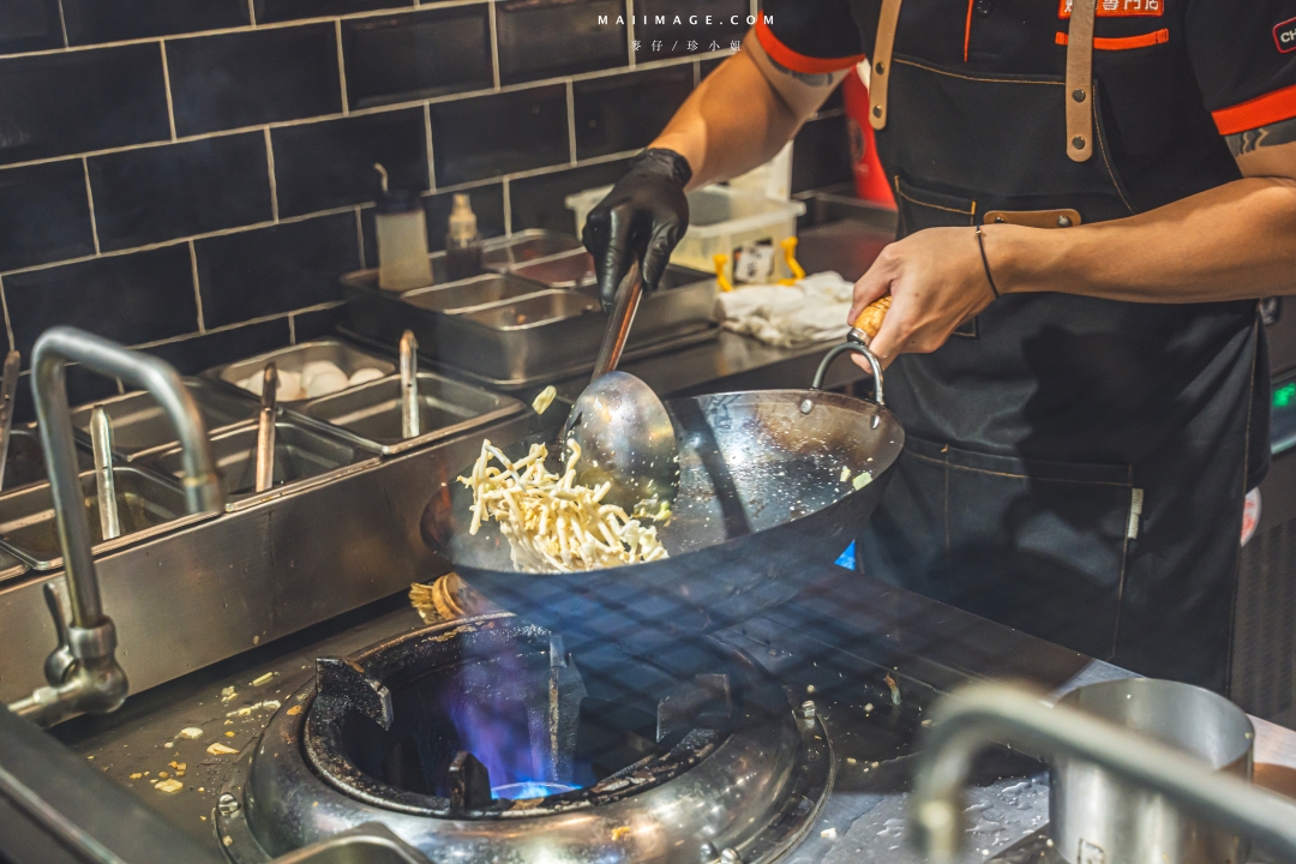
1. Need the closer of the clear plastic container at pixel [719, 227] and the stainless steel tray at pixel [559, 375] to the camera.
The stainless steel tray.
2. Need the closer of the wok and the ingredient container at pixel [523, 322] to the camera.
The wok.
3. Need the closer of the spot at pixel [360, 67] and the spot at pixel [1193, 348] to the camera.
The spot at pixel [1193, 348].
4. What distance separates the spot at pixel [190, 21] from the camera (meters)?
2.08 m.
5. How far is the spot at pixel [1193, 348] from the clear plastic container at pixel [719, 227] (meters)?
0.76 m.
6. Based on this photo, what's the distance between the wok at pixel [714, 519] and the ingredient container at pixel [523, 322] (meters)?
0.60 m.
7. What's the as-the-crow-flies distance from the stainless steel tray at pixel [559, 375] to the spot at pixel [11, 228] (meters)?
0.58 m.
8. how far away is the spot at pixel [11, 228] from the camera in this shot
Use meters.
2.03 m.
